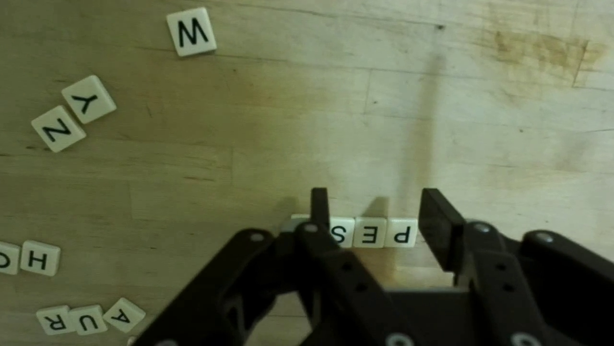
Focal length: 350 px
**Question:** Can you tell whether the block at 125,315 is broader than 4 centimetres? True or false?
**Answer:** false

